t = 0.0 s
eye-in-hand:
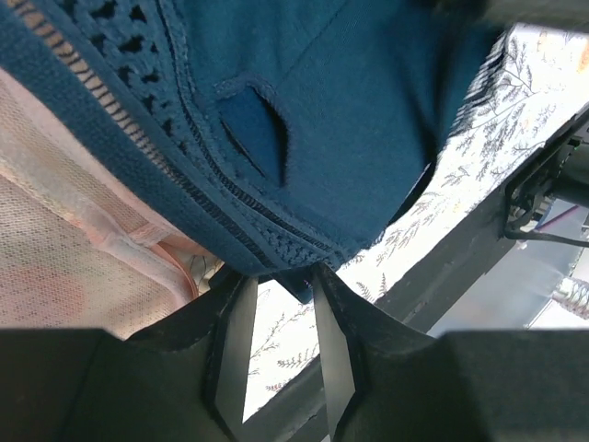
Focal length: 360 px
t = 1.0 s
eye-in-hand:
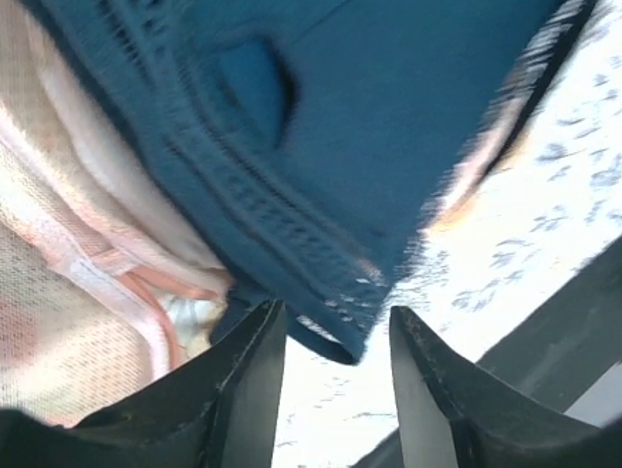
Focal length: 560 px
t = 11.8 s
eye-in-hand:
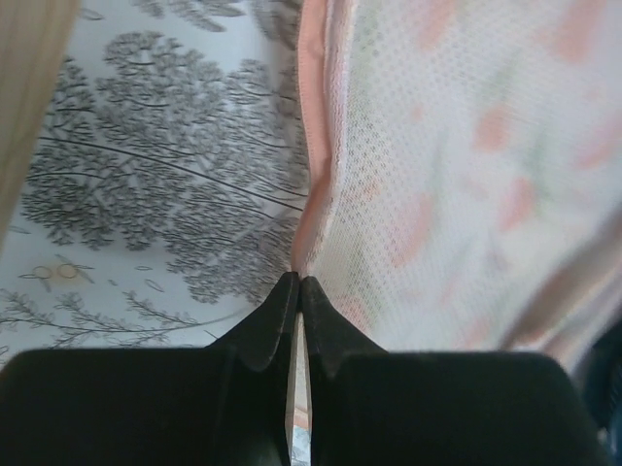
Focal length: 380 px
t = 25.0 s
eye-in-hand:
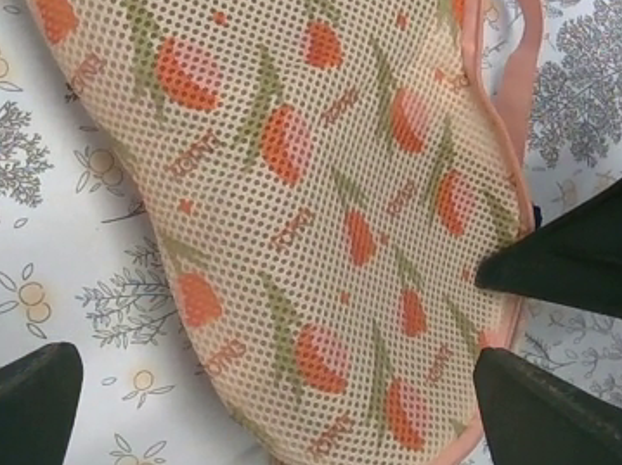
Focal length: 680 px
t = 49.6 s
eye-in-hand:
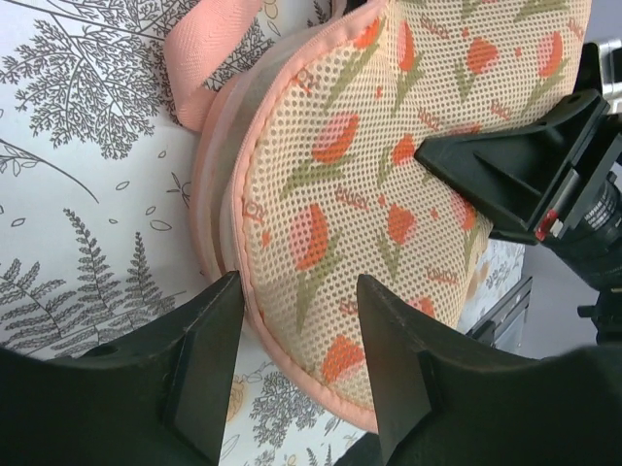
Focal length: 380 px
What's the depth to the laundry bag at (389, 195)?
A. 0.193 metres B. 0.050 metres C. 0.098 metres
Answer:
A.
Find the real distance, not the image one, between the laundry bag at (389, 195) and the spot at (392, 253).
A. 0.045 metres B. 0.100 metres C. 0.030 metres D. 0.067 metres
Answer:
C.
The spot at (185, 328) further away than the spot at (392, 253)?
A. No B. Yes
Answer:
A.
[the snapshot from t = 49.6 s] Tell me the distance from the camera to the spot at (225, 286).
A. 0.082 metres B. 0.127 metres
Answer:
B.
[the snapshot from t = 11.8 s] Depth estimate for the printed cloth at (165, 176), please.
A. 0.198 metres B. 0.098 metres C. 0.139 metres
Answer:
C.
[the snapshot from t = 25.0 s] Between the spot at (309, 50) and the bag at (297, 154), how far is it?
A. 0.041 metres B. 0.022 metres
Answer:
A.
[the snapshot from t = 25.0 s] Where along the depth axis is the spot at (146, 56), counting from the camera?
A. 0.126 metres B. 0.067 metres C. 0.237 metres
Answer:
C.
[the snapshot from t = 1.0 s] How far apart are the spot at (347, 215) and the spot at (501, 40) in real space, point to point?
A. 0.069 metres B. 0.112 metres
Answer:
A.
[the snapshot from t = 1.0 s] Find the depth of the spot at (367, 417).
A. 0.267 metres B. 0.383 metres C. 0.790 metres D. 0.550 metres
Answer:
A.
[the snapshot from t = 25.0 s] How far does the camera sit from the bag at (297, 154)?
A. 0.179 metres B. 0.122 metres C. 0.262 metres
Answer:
C.
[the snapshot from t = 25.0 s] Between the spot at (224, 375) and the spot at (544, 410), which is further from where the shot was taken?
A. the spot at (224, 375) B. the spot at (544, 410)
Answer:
A.
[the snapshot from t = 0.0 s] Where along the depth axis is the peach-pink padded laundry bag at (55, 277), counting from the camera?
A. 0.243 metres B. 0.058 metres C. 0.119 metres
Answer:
C.
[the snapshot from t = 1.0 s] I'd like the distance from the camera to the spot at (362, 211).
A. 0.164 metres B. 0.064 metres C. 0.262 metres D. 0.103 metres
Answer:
A.
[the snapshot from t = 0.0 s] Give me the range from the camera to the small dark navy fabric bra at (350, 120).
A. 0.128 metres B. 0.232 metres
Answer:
A.
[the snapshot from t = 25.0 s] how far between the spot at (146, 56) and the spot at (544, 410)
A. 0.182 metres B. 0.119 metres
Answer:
A.
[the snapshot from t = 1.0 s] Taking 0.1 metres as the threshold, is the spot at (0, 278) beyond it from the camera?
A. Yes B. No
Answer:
A.
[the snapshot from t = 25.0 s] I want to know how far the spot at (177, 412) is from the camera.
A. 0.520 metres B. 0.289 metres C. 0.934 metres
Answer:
B.
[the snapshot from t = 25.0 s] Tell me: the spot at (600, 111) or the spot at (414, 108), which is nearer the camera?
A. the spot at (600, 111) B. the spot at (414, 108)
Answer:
B.
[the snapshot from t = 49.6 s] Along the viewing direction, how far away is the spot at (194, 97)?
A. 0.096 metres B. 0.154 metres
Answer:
B.
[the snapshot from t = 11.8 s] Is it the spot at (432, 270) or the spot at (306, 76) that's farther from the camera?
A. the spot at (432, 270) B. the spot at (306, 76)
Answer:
A.
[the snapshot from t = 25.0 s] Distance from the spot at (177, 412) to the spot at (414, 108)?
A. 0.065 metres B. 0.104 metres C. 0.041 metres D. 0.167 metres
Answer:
D.
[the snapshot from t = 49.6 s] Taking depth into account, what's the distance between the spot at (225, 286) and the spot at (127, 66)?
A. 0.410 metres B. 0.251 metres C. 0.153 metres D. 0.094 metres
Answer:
D.
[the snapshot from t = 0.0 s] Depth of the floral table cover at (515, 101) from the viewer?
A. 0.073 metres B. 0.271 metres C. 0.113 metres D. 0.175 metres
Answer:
B.
